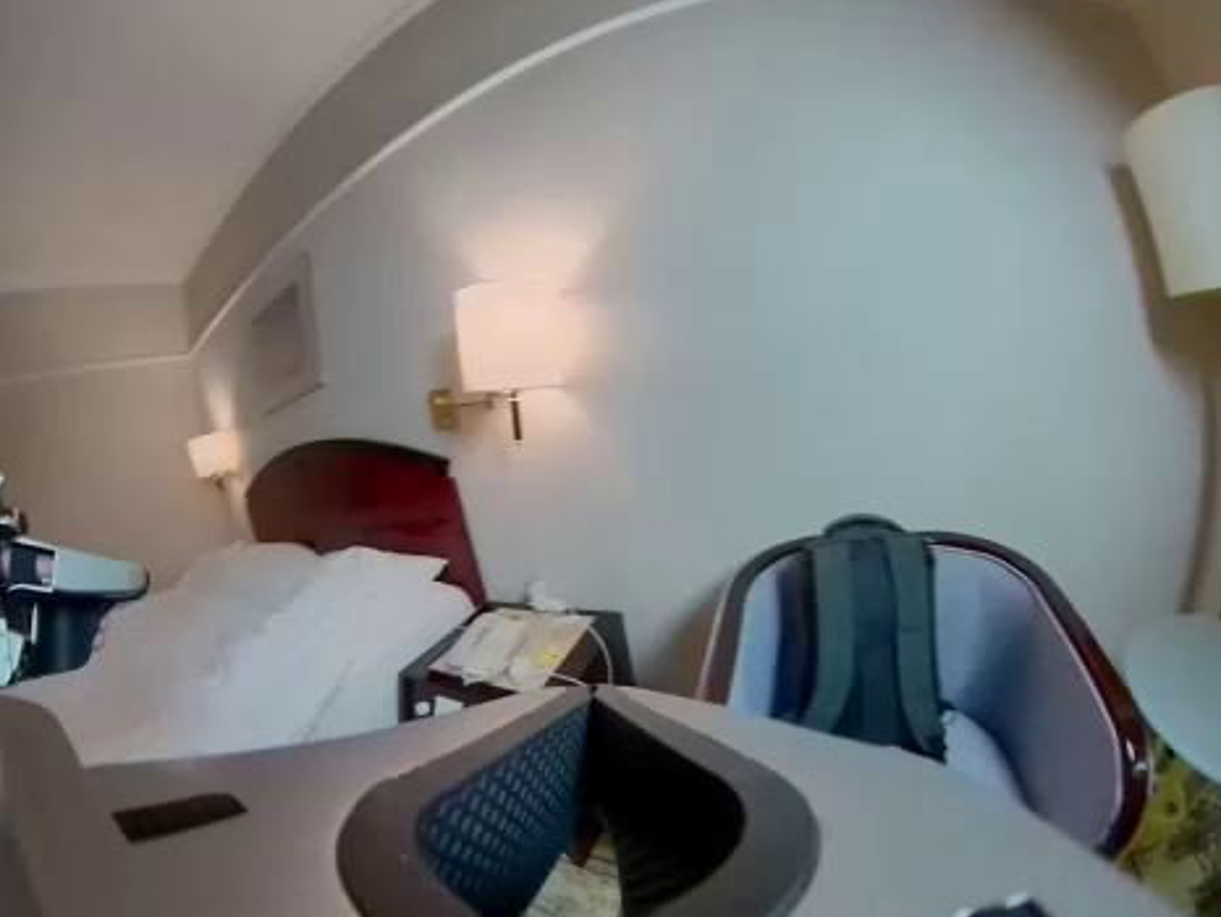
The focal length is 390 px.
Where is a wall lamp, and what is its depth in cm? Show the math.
Pixel: (509, 334)
Opposite edges: (458, 353), (559, 369)
Apparent size = √((559 - 458)² + (369 - 353)²) = 102 px
Real size ≈ 24.0 cm
Depth = focal length · real size / apparent size = 390 · 24.0 / 102 = 91.8 cm
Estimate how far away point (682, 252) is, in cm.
83.1
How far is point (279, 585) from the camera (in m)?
1.258
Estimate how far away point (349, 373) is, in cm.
138.9
